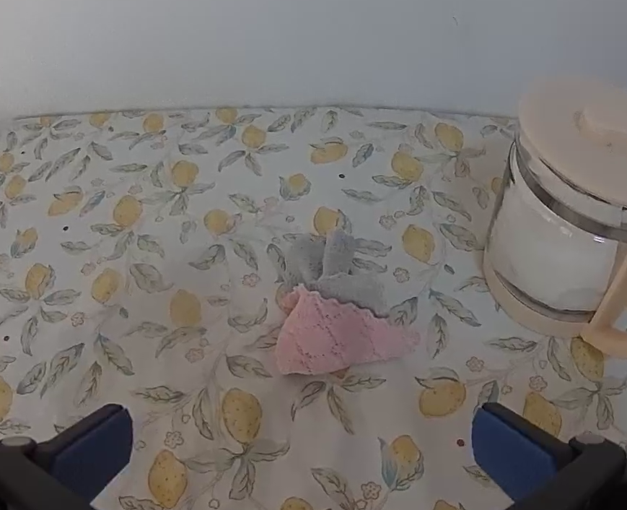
**Is the spot at pixel [553, 350] farther from the camera than the spot at pixel [451, 180], or is it the other way around?**
the spot at pixel [451, 180]

**Need depth of the spot at pixel [335, 181] from the camera.**
roughly 59.1 cm

**Estimate how far the spot at pixel [106, 126] lies from the spot at pixel [279, 250] in the physical scene.**
roughly 34.3 cm

